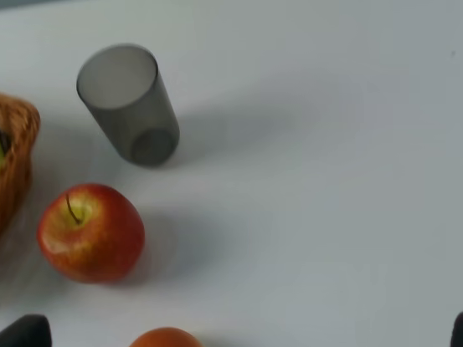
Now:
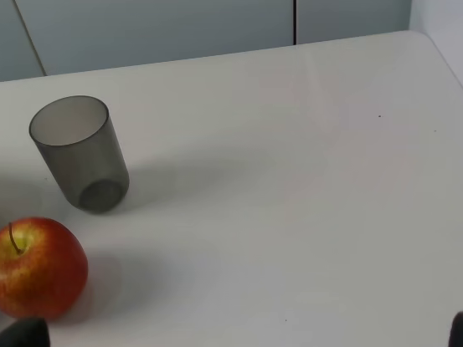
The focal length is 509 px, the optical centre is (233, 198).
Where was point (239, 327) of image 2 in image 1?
[292, 296]
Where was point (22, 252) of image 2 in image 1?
[81, 222]
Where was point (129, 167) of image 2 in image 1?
[179, 119]
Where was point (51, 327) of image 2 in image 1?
[112, 287]
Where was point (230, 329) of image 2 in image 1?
[284, 298]
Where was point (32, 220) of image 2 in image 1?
[88, 188]
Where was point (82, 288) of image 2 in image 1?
[139, 254]
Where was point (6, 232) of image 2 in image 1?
[63, 201]
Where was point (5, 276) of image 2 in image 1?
[67, 249]
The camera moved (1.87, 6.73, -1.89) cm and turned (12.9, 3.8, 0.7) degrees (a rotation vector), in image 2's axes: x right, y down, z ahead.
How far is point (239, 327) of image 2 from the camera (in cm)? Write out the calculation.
Same point in image 1: (292, 296)
Lens distortion: small
Without the rotation = (292, 296) rotated by (-12.9, -3.8, -0.7) degrees = (263, 421)
Parallax in y = 421 − 327 = 94 px
Pixels from centre = 421 − 198 = 223 px
Depth = (focal length × move down − pixels from centre × move ahead) ÷ parallax = (509 × 6.73 − 223 × (-1.89)) ÷ 94 = (3425.57 − (-421.47)) ÷ 94 = 3847.04 ÷ 94 = 40.9 cm
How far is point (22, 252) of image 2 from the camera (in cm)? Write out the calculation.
Same point in image 1: (81, 222)
Lens distortion: small
Without the rotation = (81, 222) rotated by (-12.9, -3.8, -0.7) degrees = (38, 344)
Parallax in y = 344 − 252 = 92 px
Pixels from centre = 344 − 198 = 146 px
Depth = (focal length × move down − pixels from centre × move ahead) ÷ parallax = (509 × 6.73 − 146 × (-1.89)) ÷ 92 = (3425.57 − (-275.94)) ÷ 92 = 3701.51 ÷ 92 = 40.2 cm
